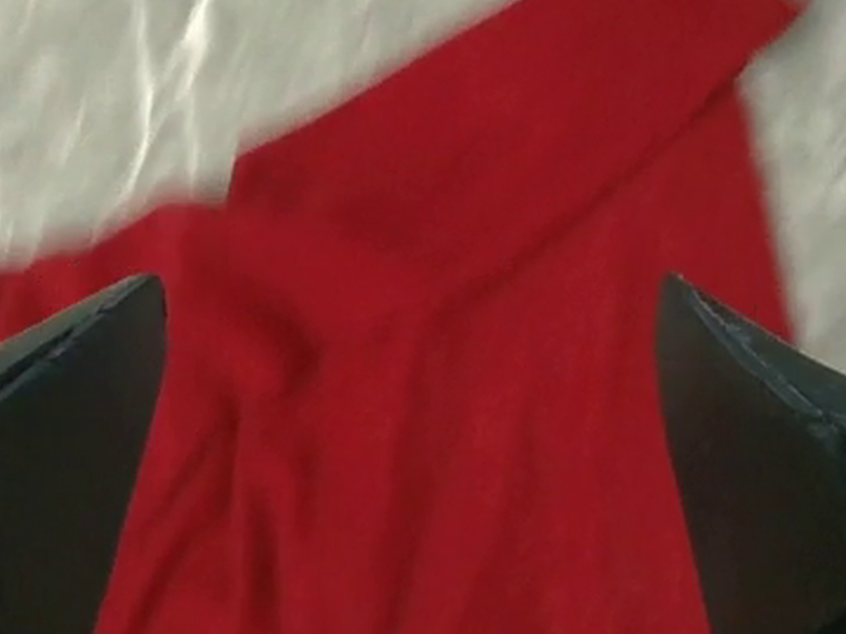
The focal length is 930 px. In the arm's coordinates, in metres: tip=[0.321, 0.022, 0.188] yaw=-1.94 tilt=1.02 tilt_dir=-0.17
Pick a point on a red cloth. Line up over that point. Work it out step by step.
Red cloth: pixel (406, 543)
Spot straight below the gripper: (597, 297)
Error right in the image ≈ -0.069 m
Error up in the image ≈ -0.088 m
Image right, in the arm's axes = (cos(yaw), sin(yaw)) = (cos(-1.94), sin(-1.94)) = (-0.361, -0.933)
Image up, in the arm's axes = (-sin(yaw), cos(yaw)) = (0.933, -0.361)
Move = error right × image right + error up × image up = -0.069 × (-0.361, -0.933) + (-0.088) × (0.933, -0.361) = (-0.057, 0.096) m
Goal = tip + move = (0.321, 0.022) + (-0.057, 0.096) = (0.264, 0.118) m
Distance to move = √((-0.057)² + 0.096²) = 0.112 m
Lined up to begin with (within 0.02 m)? 0.112 ≥ 0.02, so no
